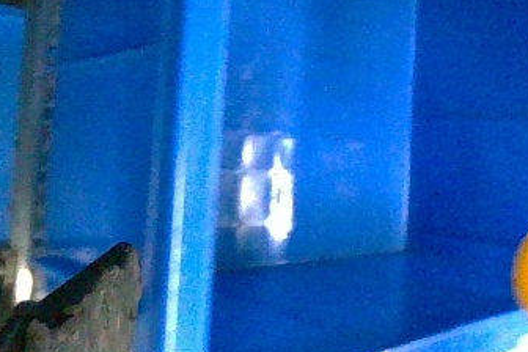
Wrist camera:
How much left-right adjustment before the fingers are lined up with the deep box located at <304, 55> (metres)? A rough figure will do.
left: 0.03 meters
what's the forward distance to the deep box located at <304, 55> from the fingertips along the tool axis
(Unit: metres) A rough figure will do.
0.35 meters
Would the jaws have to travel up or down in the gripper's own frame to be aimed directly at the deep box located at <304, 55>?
down
